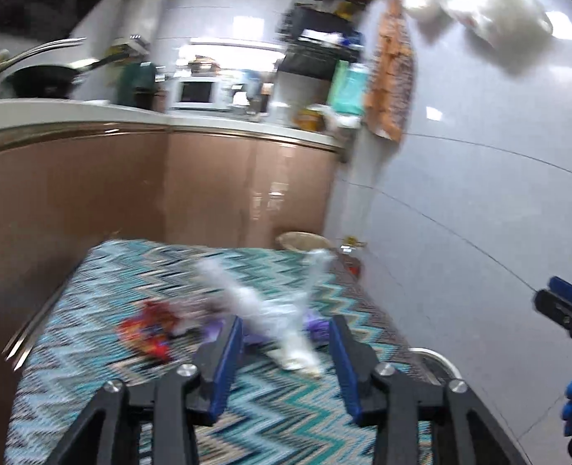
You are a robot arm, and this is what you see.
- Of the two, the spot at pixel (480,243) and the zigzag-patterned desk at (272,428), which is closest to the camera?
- The zigzag-patterned desk at (272,428).
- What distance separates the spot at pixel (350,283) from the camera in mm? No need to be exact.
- ~531 mm.
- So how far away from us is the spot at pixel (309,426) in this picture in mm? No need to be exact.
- ~217 mm.
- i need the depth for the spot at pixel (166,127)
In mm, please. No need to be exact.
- ~1058 mm.
